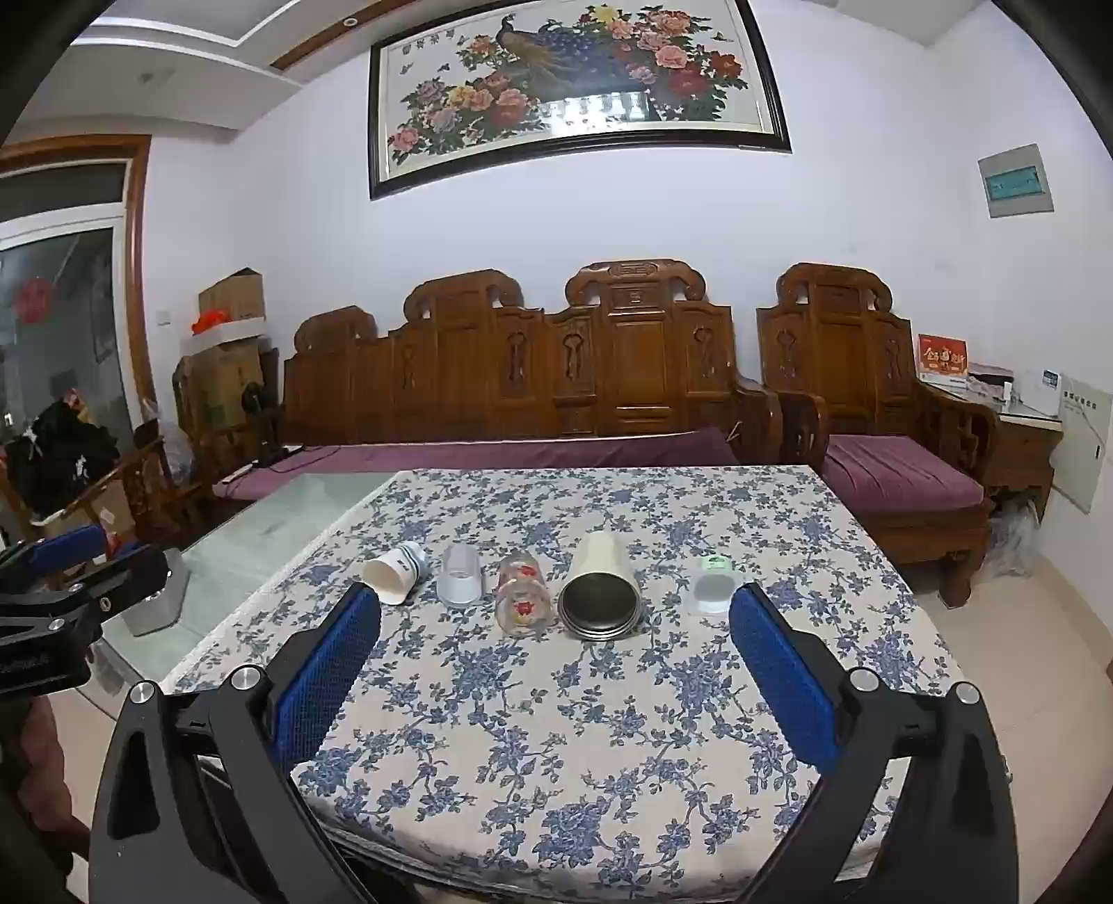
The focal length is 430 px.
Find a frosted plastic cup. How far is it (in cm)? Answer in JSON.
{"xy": [461, 575], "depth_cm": 54.1}
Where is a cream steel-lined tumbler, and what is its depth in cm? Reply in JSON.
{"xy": [600, 587], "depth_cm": 48.5}
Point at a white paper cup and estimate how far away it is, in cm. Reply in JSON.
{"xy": [396, 571], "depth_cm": 53.1}
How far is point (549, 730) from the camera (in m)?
0.346
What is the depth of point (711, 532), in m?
0.655
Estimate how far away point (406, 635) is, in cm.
48.6
